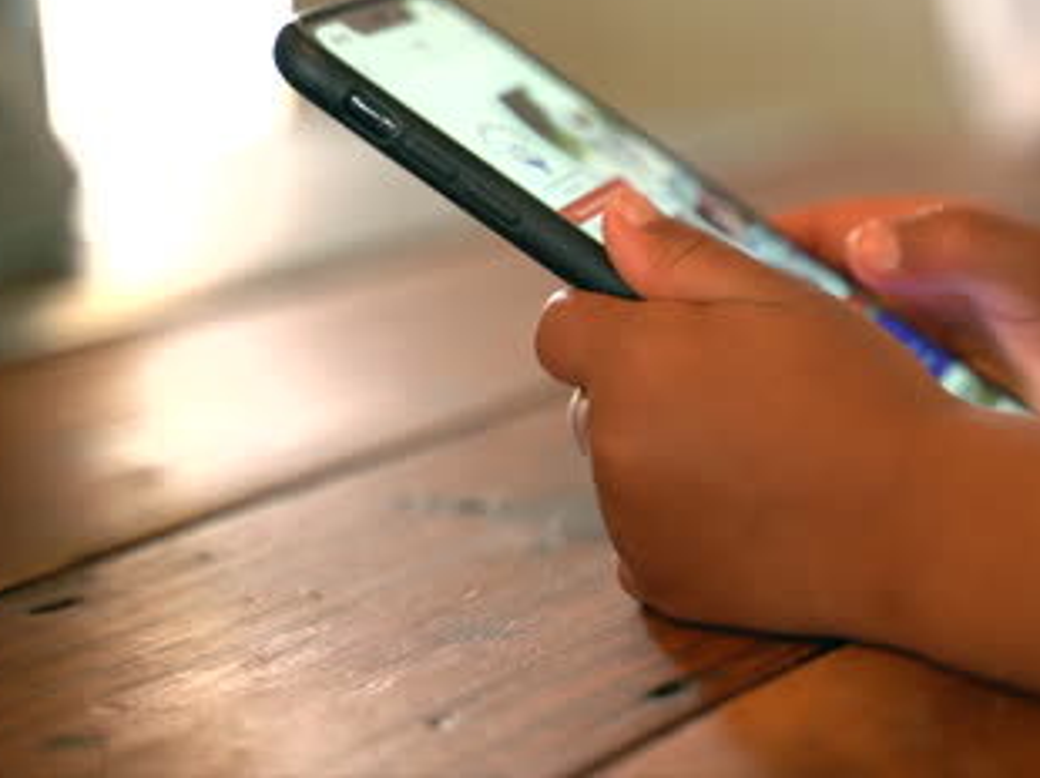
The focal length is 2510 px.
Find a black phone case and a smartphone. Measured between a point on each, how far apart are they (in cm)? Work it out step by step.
Black phone case: pixel (441, 155), depth ≈ 40.1 cm
Smartphone: pixel (531, 149), depth ≈ 42.6 cm
Offset in the image plane ≈ 1.3 cm
Depth offset = 42.6 - 40.1 = 2.5 cm
Straight-line distance = √(offset in the image plane² + depth offset²) = √(1.3² + 2.5²) = 2.8 cm
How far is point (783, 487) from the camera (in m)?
0.371
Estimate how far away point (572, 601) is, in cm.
39.7
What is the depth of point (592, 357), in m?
0.391
